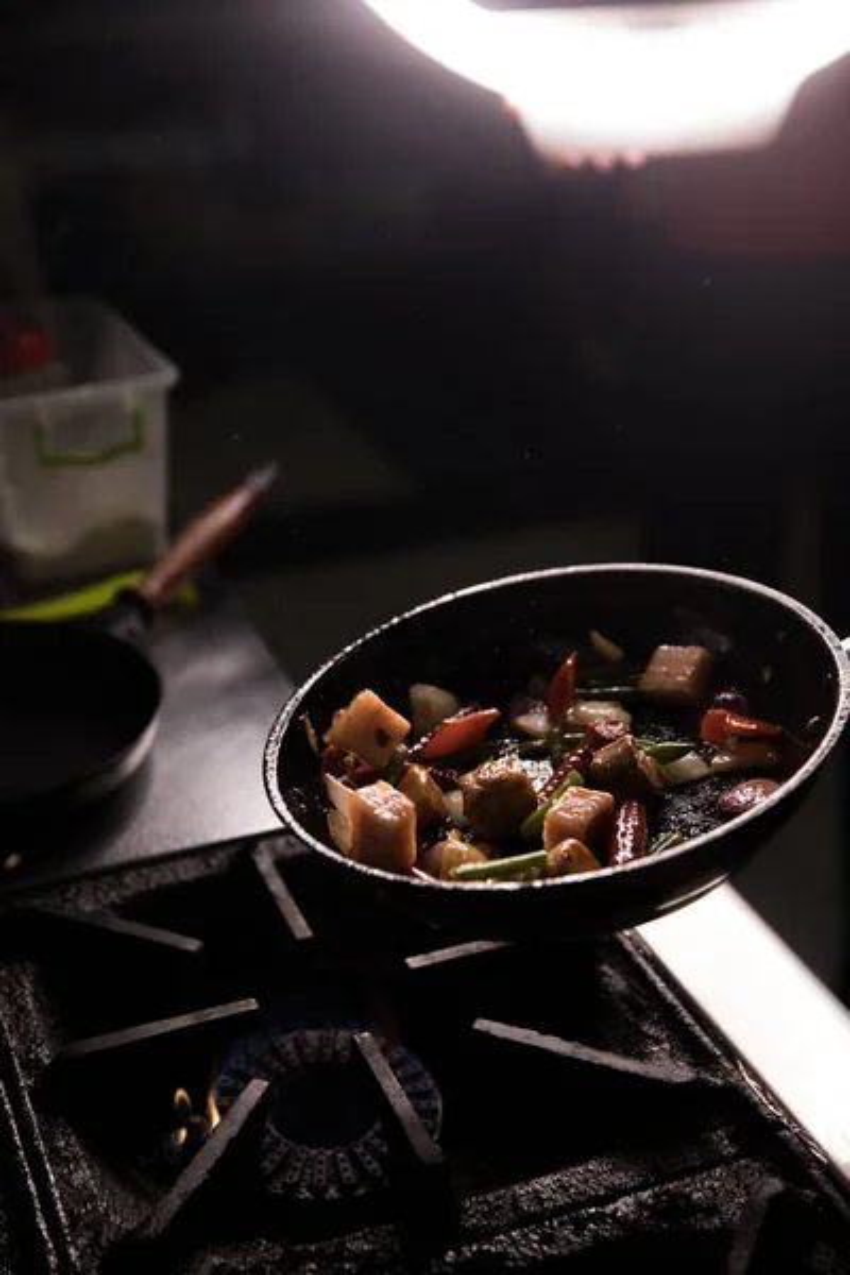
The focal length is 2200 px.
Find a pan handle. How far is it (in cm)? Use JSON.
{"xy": [207, 536], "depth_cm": 156.2}
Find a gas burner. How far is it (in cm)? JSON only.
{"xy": [324, 1110], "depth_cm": 110.5}
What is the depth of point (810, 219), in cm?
130.5
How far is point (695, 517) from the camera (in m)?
1.46
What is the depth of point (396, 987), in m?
1.12
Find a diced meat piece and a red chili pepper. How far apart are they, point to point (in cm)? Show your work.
Diced meat piece: at (383, 827), depth ≈ 98.3 cm
Red chili pepper: at (734, 727), depth ≈ 104.0 cm
Offset across the image ≈ 17.0 cm
Depth offset = 104.0 - 98.3 = 5.7 cm
Distance = sqrt(offset across the image^2 + depth offset^2) = sqrt(17.0^2 + 5.7^2) = 17.9 cm
